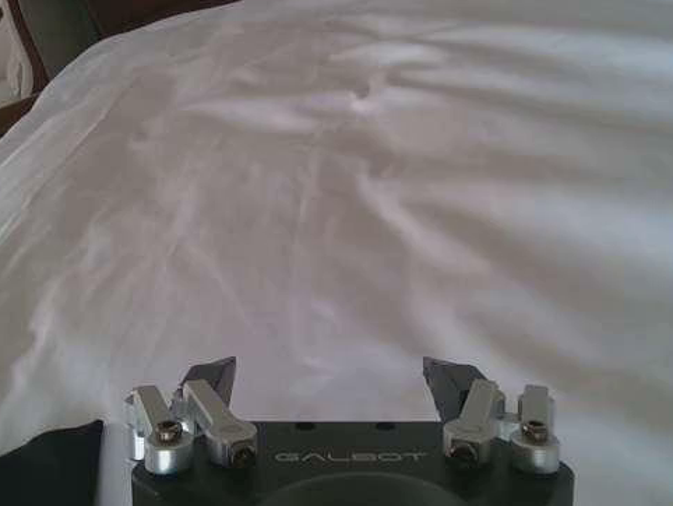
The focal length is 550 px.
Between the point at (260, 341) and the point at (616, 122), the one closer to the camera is the point at (260, 341).
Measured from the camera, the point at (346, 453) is 13.2 cm away.
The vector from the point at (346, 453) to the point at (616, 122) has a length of 32.0 cm.
